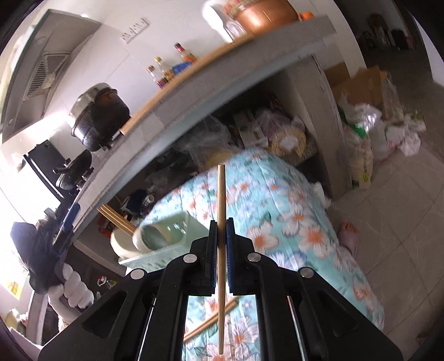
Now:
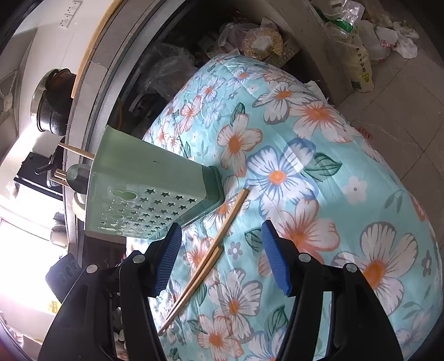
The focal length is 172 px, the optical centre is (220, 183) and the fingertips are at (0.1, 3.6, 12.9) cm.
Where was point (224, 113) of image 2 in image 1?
[255, 215]
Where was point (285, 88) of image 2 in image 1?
[300, 211]
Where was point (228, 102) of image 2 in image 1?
[259, 208]
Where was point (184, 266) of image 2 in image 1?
[200, 310]
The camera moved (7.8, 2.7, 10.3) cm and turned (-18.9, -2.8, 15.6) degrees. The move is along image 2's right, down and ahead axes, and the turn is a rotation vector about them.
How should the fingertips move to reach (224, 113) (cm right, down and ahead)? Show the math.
In image 1: (255, 215)
Lens distortion: small
Corrected for the turn = (255, 215) rotated by (18.9, 2.8, -15.6) degrees = (264, 146)
Parallax in x = 264 - 224 = 40 px
Pixels from centre = 264 - 220 = 44 px
Depth = (focal length * move right - pixels from centre * move ahead) / parallax = (172 * 7.8 - 44 * 10.3) / 40 = (1341.6 - 453.2) / 40 = 888.4 / 40 = 22.2 cm
Right of the camera ~ 0.6 cm
Down from the camera ~ -9.7 cm
From the fingertips = (right, down, depth) - fingertips = (0.6, -9.7, 22.2) - (0.1, 3.6, 12.9) = (0.5, -13.3, 9.3) cm
Between the fingers? no
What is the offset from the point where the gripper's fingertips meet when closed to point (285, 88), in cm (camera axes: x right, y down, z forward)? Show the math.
In image 1: (300, 211)
Lens distortion: too large to triangulate
Depth ~ 16.3 cm
Right of the camera ~ 7.4 cm
Down from the camera ~ -10.8 cm
From the fingertips = (right, down, depth) - fingertips = (7.4, -10.8, 16.3) - (0.1, 3.6, 12.9) = (7.3, -14.4, 3.4) cm
Between the fingers? no
